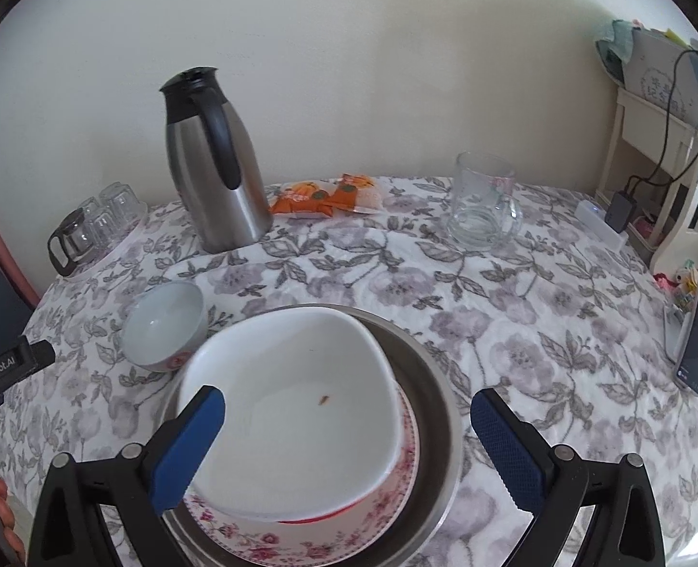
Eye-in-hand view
How far does the surface at (548, 287) lie from the point of view of this shot? Around 12.3in.
What's the range from the camera to the surface at (221, 515)? 5.8in or so.
how far away is the surface at (376, 69) from the camera in this shot It's about 16.7in away.
I want to know how far the surface at (454, 273) is from the surface at (221, 515). approx 13.6in
Looking at this photo, what's the depth of the surface at (235, 303)? The surface at (235, 303) sits about 13.6in away.
Would the surface at (132, 312) be more than 15in from the camera in this shot? No
